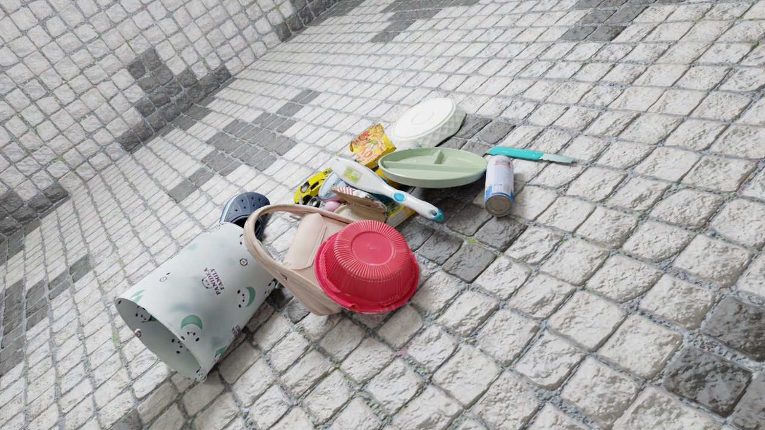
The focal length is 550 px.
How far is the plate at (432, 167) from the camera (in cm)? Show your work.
Opposite edges: (378, 164), (487, 164)
True span parallel to the image plane ≈ 23.1 cm
Apparent span = 487 − 378 = 109 px
Depth = focal length × true span ÷ apparent span = 550 × 23.1 ÷ 109 = 116.6 cm
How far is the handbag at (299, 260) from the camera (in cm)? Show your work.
Opposite edges: (245, 220), (355, 220)
True span parallel to the image plane ≈ 20.7 cm
Apparent span = 355 − 245 = 110 px
Depth = focal length × true span ÷ apparent span = 550 × 20.7 ÷ 110 = 103.5 cm
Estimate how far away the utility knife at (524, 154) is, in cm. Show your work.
Opposite edges: (488, 149), (574, 160)
True span parallel to the image plane ≈ 17.7 cm
Apparent span = √((574 − 488)² + (160 − 149)²) = 87 px
Depth = focal length × true span ÷ apparent span = 550 × 17.7 ÷ 87 = 111.9 cm
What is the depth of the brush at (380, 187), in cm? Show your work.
Opposite edges: (332, 161), (441, 221)
True span parallel to the image plane ≈ 25.8 cm
Apparent span = √((441 − 332)² + (221 − 161)²) = 124 px
Depth = focal length × true span ÷ apparent span = 550 × 25.8 ÷ 124 = 114.4 cm
